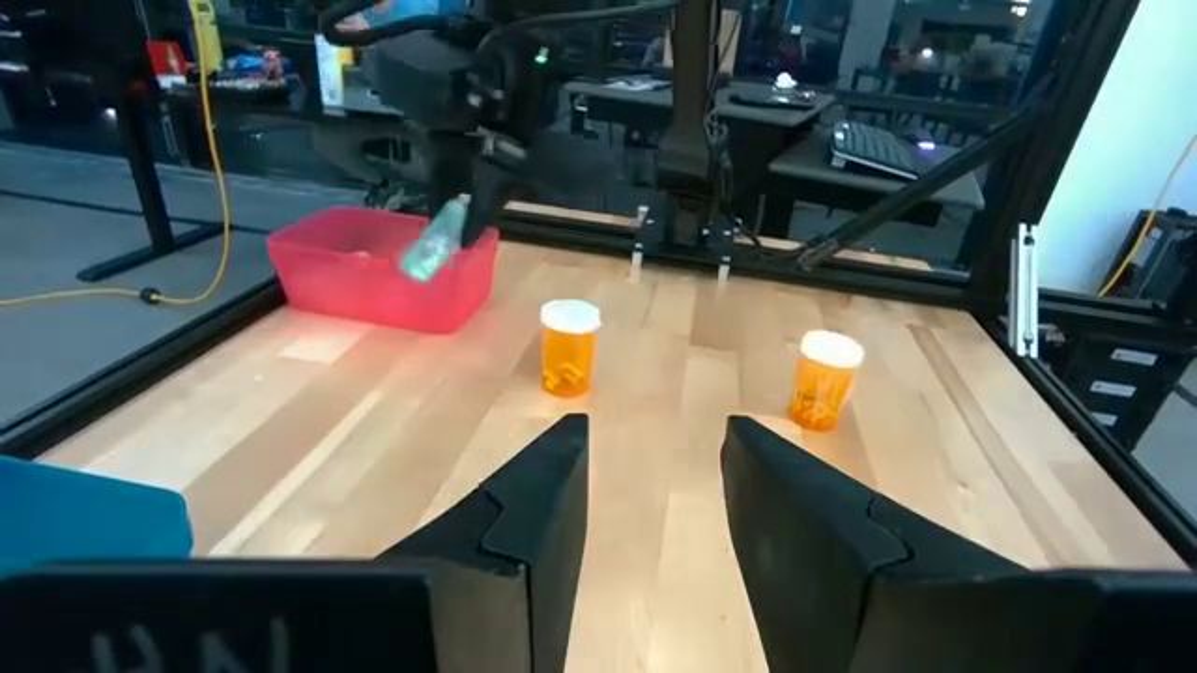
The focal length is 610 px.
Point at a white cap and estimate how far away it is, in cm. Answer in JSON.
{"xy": [571, 316], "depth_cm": 46.4}
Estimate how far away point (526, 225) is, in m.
0.814
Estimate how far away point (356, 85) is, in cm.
201.8
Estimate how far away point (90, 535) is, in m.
0.282
